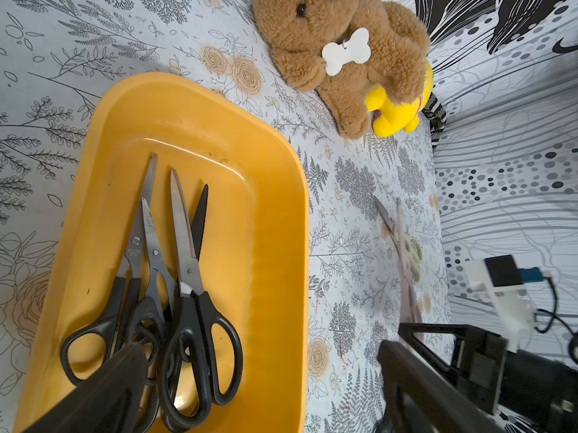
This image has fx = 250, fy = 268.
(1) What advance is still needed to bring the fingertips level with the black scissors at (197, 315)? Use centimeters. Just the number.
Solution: 7.1
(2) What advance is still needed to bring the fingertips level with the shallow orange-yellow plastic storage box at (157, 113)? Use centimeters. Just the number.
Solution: 13.0
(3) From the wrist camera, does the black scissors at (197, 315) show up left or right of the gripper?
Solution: left
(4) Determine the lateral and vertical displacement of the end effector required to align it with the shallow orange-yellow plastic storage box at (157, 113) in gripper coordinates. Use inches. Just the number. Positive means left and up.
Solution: [2.9, 2.5]
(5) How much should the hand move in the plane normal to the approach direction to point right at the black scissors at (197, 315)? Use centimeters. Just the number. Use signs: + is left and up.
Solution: [4.4, -6.1]
